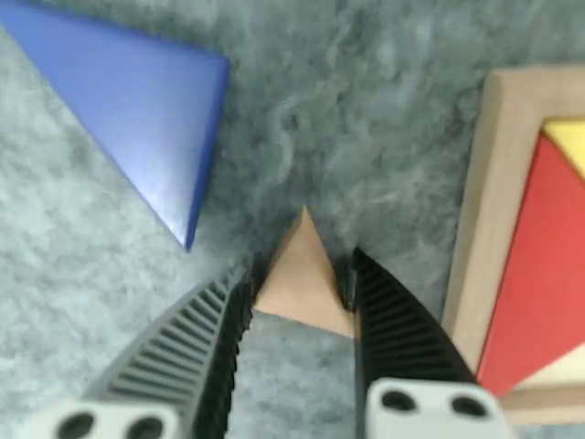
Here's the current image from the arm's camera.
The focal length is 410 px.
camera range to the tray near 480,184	9.6 cm
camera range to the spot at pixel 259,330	12.5 cm
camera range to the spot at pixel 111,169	9.8 cm
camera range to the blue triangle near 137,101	8.3 cm
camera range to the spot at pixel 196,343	9.1 cm
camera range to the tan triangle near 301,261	10.3 cm
